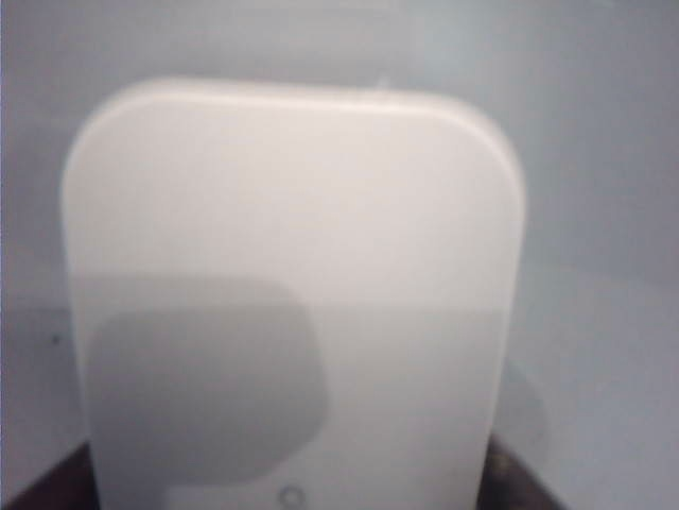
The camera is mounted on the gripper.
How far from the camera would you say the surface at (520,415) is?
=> 12.6 centimeters
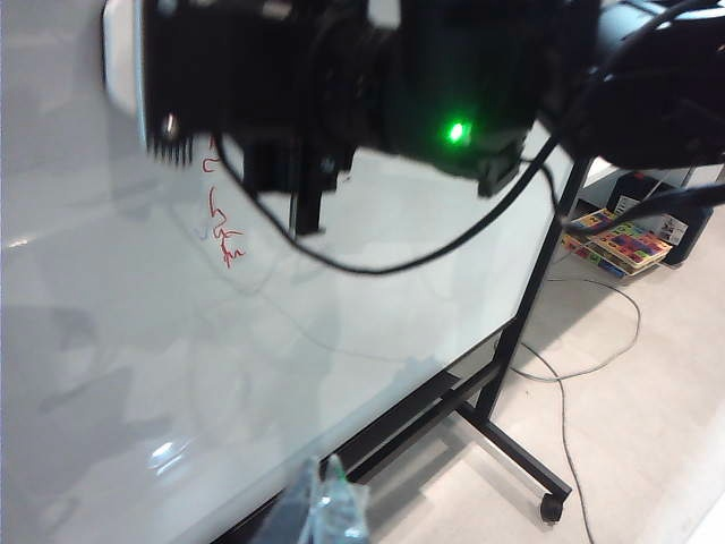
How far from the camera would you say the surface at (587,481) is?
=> 135.3 centimeters
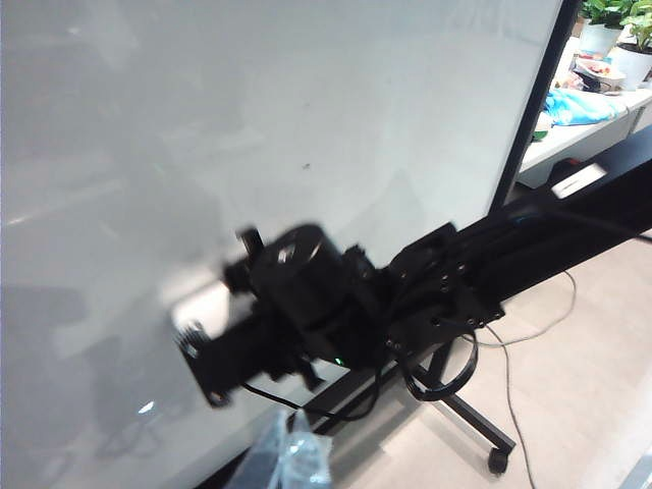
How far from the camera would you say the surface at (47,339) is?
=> 38.3 centimeters
